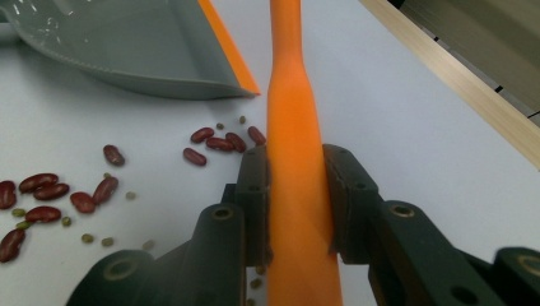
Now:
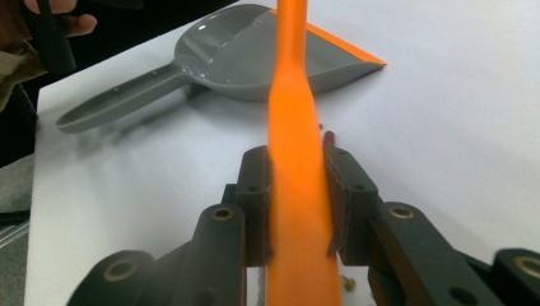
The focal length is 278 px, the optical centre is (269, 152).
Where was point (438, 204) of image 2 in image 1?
hidden
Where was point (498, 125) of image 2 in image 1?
hidden
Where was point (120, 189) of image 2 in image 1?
out of view
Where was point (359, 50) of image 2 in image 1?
[245, 68]
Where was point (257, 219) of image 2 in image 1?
on the gripper
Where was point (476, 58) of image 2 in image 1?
[341, 123]
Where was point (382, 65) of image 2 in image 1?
[254, 95]
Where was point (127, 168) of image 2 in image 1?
out of view
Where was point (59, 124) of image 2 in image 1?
out of view
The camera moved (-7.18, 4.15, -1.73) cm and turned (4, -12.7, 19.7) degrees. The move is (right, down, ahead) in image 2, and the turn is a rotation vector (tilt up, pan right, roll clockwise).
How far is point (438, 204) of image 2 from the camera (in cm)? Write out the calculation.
In image 1: hidden, so can't triangulate
Estimated depth: about 15.0 cm
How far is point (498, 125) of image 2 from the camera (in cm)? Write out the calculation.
In image 1: hidden, so can't triangulate
Estimated depth: about 17.4 cm
